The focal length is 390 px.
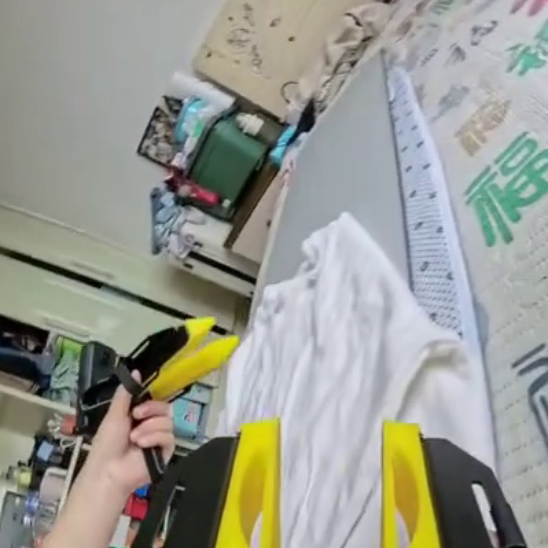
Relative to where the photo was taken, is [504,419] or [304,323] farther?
[304,323]

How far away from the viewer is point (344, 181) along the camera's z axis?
817 mm

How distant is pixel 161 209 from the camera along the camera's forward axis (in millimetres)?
2496

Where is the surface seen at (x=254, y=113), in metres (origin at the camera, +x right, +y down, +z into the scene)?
(-0.129, -0.956, 2.335)

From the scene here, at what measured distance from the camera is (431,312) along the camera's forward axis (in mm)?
340

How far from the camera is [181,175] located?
7.908 ft

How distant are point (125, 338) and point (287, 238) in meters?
2.224

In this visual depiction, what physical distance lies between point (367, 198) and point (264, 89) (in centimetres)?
187.6

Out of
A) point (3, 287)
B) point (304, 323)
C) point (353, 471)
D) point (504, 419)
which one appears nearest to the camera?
point (504, 419)

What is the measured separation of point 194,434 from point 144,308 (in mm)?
1075

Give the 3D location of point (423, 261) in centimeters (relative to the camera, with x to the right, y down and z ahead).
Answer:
(15.2, -2.0, 39.6)

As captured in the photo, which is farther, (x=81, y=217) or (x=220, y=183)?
(x=81, y=217)

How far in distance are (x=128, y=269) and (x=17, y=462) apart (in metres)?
1.729

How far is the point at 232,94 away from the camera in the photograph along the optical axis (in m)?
2.339

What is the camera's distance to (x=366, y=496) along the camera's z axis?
0.826 feet

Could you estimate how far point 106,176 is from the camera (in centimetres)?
299.5

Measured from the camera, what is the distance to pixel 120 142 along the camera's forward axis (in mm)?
2814

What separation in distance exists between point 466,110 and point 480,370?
409 millimetres

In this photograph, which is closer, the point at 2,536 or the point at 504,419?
the point at 504,419

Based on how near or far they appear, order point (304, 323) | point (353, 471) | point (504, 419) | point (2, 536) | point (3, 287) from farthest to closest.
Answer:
point (3, 287) > point (2, 536) > point (304, 323) > point (353, 471) > point (504, 419)

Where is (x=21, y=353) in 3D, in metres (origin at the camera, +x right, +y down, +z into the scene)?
(-1.807, 0.399, 2.495)

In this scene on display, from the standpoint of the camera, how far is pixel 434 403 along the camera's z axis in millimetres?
244

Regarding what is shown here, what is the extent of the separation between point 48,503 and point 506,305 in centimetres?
272.3
